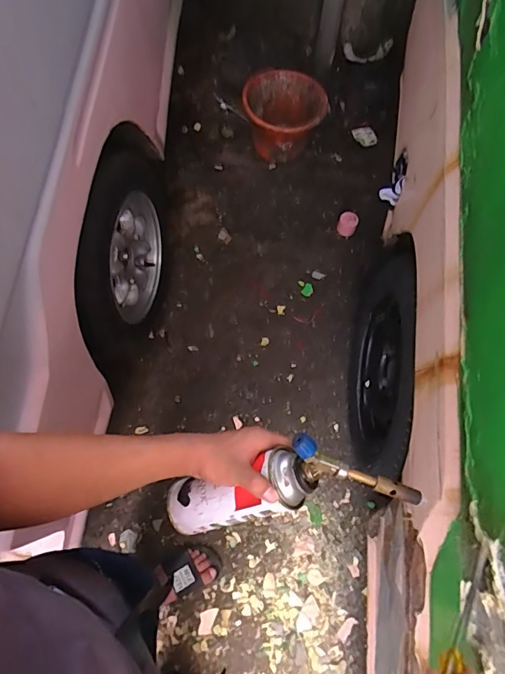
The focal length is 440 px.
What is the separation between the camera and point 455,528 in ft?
1.78

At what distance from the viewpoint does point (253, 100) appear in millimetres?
1419

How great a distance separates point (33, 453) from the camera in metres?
0.40

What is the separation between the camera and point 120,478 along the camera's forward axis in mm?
434

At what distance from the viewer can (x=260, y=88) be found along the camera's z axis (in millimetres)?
1397

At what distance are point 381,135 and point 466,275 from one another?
1151 millimetres

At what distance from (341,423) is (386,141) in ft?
3.24

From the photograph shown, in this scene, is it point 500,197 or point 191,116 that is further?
point 191,116

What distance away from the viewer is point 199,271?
143.1cm

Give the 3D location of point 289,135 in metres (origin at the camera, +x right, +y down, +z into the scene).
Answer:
(0.111, -0.613, 1.341)

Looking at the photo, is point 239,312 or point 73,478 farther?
point 239,312

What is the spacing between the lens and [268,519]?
1.20 m

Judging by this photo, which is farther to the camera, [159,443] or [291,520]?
[291,520]

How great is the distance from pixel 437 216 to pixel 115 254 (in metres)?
0.70

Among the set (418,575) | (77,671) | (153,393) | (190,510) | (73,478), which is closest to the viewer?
(77,671)

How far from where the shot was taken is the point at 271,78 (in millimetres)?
1401

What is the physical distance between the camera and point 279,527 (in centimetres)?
119.1

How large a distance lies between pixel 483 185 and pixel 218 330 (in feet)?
2.96

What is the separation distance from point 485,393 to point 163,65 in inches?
42.01

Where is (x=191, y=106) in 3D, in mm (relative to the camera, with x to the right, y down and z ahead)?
(-206, -779, 1492)

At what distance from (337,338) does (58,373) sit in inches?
31.74

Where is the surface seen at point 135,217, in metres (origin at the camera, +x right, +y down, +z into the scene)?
(-0.295, -0.302, 1.116)

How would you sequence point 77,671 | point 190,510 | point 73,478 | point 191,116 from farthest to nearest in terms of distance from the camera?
point 191,116 → point 190,510 → point 73,478 → point 77,671
